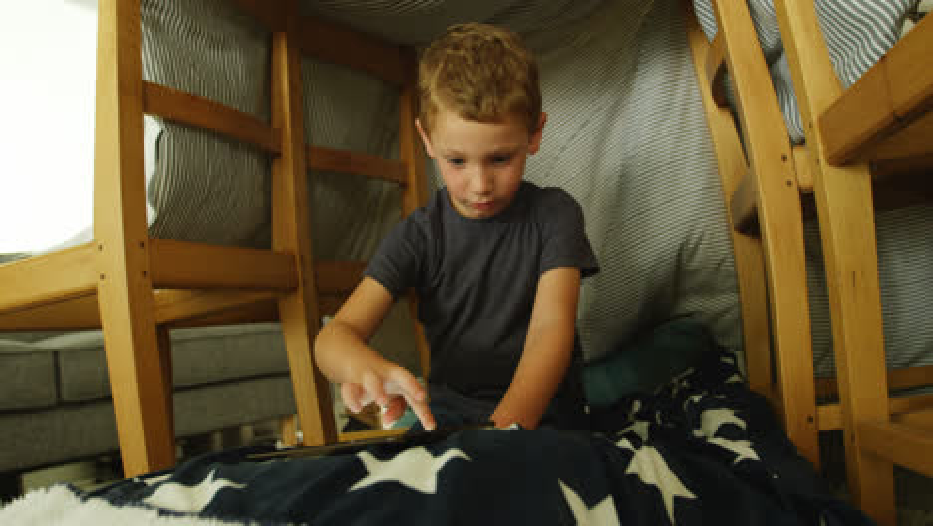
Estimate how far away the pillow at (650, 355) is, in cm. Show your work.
Opposite edges: (585, 398), (709, 329)
True span ≈ 27.5 cm
Apparent span = sqrt((709 - 585)^2 + (398 - 329)^2) = 142 px
Focal length ≈ 600 px
Depth = focal length * true span / apparent span = 600 * 27.5 / 142 = 116.2 cm
